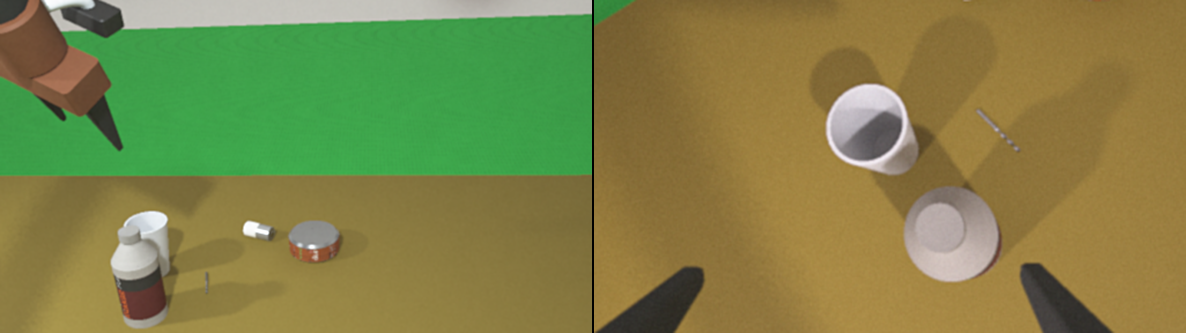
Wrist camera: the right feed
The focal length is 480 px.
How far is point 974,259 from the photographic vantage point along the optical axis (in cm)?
32.1

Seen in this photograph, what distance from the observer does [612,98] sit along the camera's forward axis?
576 millimetres

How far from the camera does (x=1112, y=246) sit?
15.95 inches

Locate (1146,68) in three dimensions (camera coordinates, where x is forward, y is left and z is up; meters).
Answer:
(0.425, -0.230, 0.088)

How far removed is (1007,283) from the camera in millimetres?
421

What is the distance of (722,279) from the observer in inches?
19.30

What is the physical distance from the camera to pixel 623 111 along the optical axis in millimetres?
567

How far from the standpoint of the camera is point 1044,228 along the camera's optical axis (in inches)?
16.59

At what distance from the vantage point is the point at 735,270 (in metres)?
0.489

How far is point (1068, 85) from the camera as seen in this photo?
0.440m
